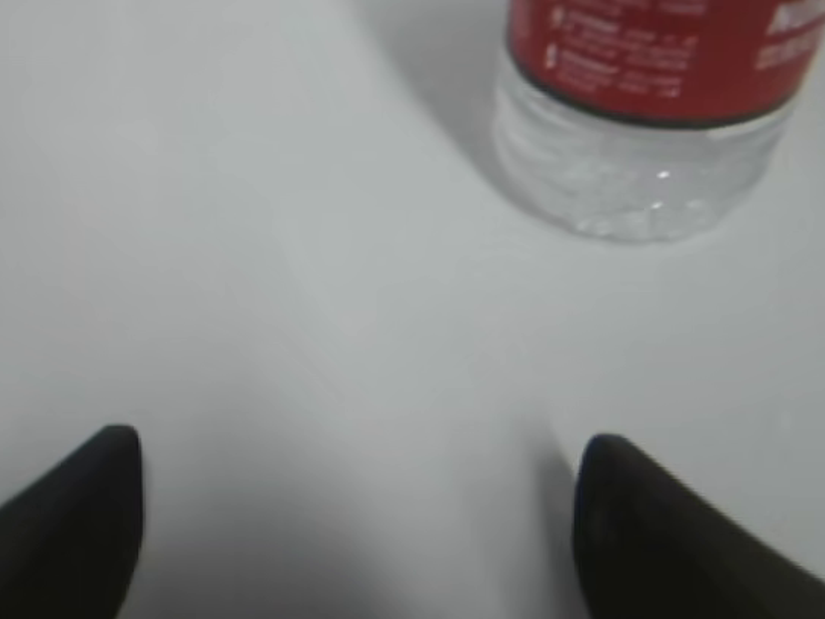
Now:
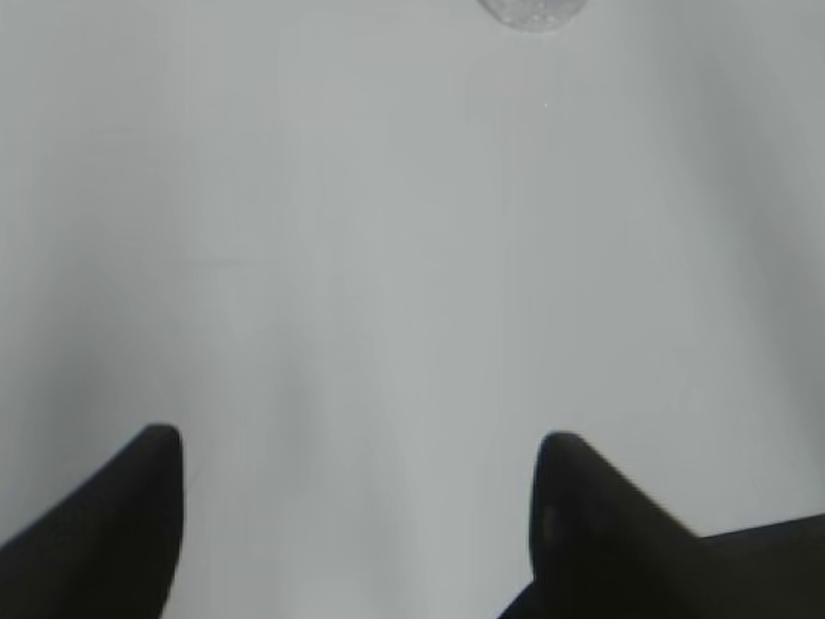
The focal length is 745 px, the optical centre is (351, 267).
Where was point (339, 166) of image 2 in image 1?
out of view
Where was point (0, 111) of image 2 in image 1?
out of view
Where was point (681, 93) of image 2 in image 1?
out of view
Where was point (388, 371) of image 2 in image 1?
out of view
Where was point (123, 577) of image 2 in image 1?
on the gripper
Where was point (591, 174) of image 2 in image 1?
out of view
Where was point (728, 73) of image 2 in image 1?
out of view
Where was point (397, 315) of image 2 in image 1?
out of view
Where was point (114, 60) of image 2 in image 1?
out of view
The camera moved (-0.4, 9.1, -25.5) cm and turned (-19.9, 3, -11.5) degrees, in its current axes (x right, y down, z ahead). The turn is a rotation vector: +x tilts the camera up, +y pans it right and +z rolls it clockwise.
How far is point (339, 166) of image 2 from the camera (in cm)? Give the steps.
Same point in image 1: out of view, so can't triangulate
Depth by eye ≈ 36.1 cm
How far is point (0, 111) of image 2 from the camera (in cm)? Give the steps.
Same point in image 1: out of view, so can't triangulate
Depth by eye ≈ 35.2 cm
